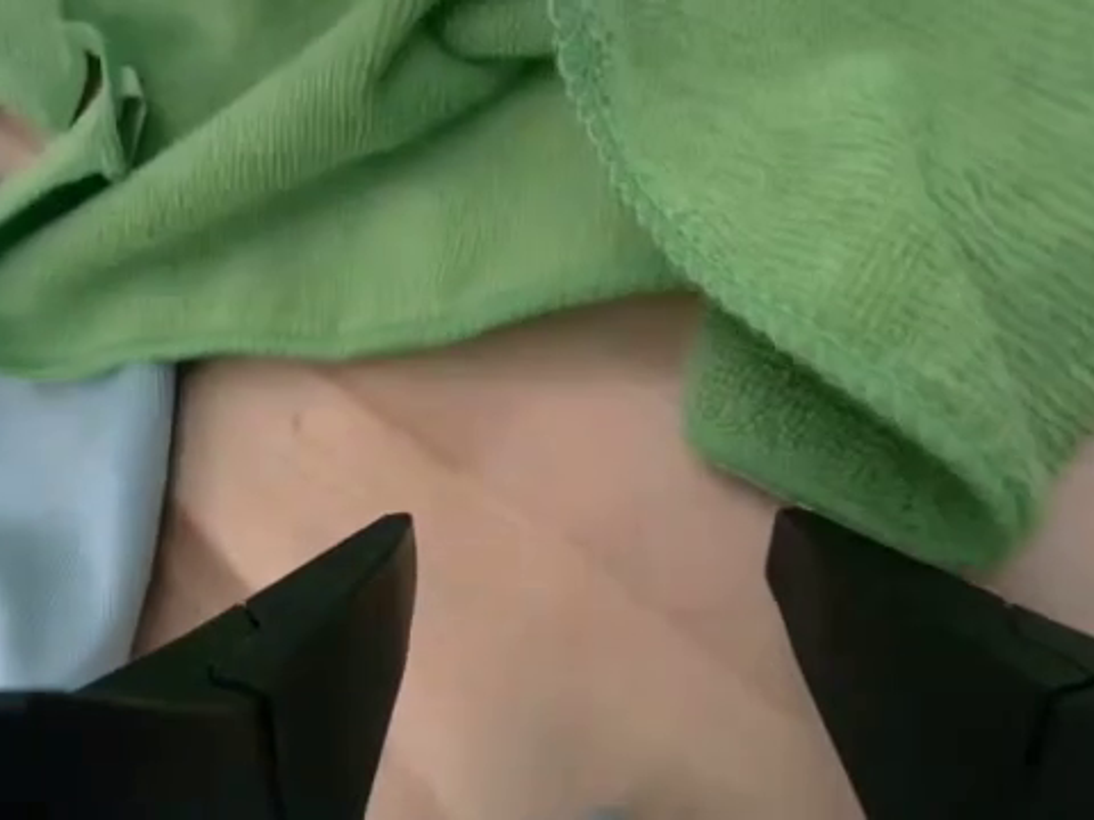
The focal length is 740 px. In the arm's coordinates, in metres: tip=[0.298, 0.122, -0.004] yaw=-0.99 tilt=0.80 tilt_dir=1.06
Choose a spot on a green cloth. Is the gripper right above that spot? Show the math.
Green cloth: at (349, 178)
Where the gripper would land: (625, 551)
Error right in the picture ≈ -0.054 m
Error up in the picture ≈ 0.081 m
Picture right, in the arm's axes = (cos(yaw), sin(yaw)) = (cos(-0.99), sin(-0.99)) = (0.549, -0.836)
Picture up, in the arm's axes = (-sin(yaw), cos(yaw)) = (0.836, 0.549)
Move = error right × picture right + error up × picture up = -0.054 × (0.549, -0.836) + 0.081 × (0.836, 0.549) = (0.038, 0.090) m
Target = tip + move = (0.298, 0.122) + (0.038, 0.090) = (0.336, 0.212) m
Length of the move = √(0.038² + 0.090²) = 0.098 m
Lined up (within 0.02 m)? 0.098 ≥ 0.02, so no
